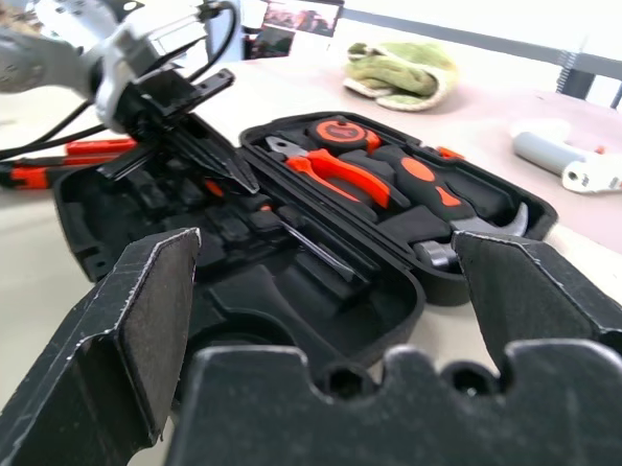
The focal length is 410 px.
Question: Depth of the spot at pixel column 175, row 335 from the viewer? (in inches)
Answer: The spot at pixel column 175, row 335 sits 3.1 in from the camera.

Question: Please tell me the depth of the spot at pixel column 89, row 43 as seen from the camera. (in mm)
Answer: The spot at pixel column 89, row 43 appears at a camera distance of 286 mm.

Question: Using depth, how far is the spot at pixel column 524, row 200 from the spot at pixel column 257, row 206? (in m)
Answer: The direct distance between the spot at pixel column 524, row 200 and the spot at pixel column 257, row 206 works out to 0.198 m.

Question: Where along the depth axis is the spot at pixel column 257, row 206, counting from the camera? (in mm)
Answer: The range from the camera to the spot at pixel column 257, row 206 is 290 mm.

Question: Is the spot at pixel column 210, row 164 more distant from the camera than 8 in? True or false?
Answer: True.

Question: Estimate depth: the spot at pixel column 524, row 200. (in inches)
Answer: The z-distance from the camera to the spot at pixel column 524, row 200 is 12.2 in.

